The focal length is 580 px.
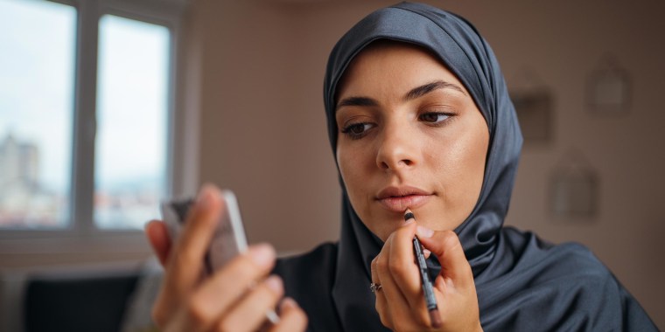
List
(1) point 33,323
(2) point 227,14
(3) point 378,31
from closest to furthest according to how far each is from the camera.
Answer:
(3) point 378,31
(1) point 33,323
(2) point 227,14

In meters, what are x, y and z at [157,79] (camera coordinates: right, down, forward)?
(-1.28, -0.63, 4.24)

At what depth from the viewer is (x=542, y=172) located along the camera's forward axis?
12.3ft

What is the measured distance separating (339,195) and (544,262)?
3512mm

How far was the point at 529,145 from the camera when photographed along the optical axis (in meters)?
3.81

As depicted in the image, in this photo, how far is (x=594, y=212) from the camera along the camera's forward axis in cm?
359

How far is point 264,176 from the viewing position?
481cm

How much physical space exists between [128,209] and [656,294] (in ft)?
11.3

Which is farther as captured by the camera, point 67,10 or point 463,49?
point 67,10

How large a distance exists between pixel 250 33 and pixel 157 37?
74 centimetres

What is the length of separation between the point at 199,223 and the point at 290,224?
4509mm

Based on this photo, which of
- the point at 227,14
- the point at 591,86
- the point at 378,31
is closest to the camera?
the point at 378,31

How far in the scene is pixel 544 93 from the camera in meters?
3.75

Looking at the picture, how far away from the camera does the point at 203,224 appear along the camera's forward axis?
0.50 metres

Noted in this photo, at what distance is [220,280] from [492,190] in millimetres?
608

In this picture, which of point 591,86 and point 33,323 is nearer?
point 33,323

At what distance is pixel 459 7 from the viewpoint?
13.4 feet

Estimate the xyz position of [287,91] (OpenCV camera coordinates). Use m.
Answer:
(-0.38, -0.64, 4.90)

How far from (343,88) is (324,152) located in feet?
12.4

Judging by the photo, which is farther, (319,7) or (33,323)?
(319,7)

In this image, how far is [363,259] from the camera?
3.16 ft

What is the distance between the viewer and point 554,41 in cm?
372

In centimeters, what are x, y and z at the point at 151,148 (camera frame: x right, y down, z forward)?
(-131, -12, 419)
